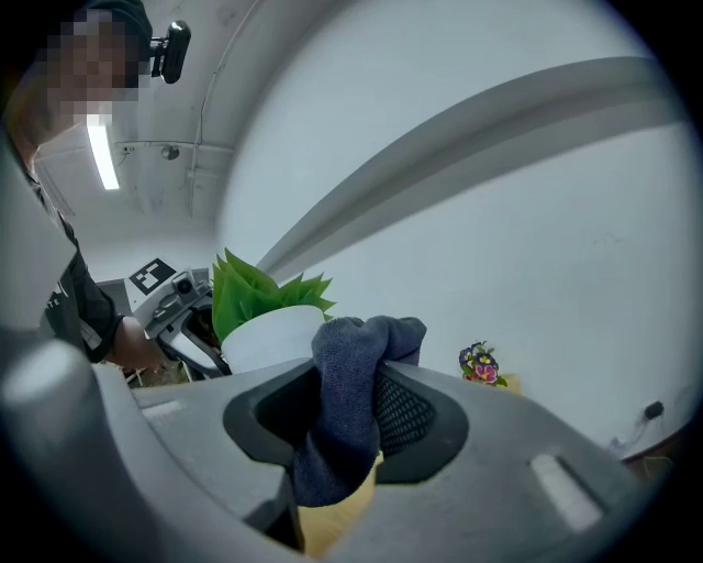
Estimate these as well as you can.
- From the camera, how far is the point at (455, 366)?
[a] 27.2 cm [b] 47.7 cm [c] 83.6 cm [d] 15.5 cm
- b
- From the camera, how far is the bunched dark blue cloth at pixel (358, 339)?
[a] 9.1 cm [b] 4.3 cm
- a
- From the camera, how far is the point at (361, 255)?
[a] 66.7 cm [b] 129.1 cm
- a
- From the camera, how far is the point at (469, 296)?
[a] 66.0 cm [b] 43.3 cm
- b
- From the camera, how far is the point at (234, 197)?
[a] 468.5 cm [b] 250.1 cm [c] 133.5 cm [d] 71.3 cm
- c
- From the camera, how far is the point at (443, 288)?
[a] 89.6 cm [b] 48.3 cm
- b
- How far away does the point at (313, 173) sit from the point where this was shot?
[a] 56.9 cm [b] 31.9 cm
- a
